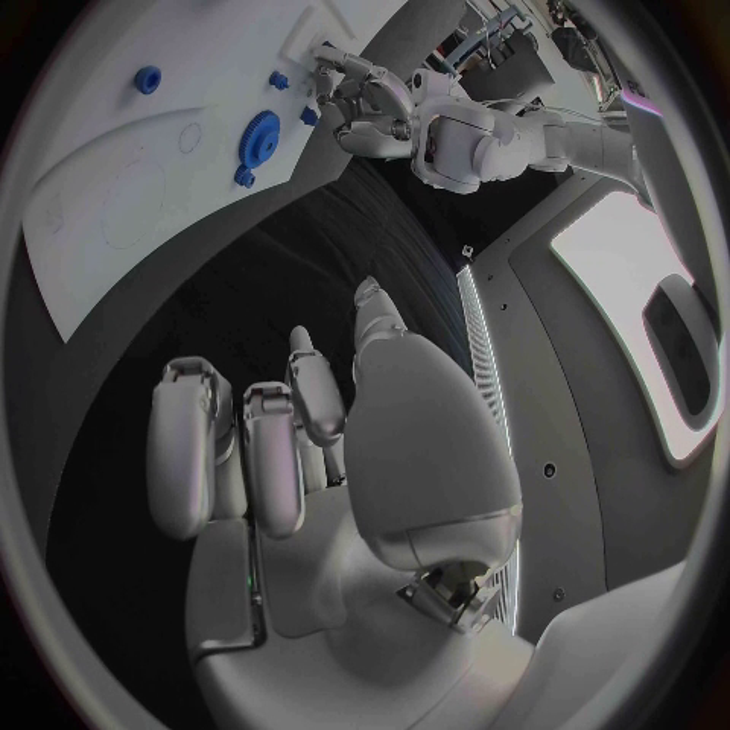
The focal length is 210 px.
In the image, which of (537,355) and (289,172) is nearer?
(289,172)

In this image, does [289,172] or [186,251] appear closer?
[186,251]

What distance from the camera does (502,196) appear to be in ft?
6.872

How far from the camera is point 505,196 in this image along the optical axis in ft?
6.823

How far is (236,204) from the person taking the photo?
9.35 inches

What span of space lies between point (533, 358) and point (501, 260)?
55.32 inches

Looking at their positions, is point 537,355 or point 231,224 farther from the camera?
point 537,355

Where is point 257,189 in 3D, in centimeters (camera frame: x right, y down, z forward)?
(-15.7, -21.8, 25.1)

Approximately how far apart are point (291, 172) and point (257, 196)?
0.081 m

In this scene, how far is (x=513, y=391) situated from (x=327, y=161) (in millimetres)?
1828

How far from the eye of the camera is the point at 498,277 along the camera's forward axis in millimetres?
2169

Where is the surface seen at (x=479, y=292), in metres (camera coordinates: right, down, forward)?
(1.575, -0.752, 2.344)

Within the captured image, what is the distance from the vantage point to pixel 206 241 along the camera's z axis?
220 millimetres

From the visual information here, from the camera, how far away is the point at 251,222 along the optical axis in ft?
1.046

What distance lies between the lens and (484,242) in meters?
2.565

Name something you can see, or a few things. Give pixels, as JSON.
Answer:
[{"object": "gear", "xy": [259, 136]}]

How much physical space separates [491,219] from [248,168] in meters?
3.344

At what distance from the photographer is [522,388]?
4.567 ft
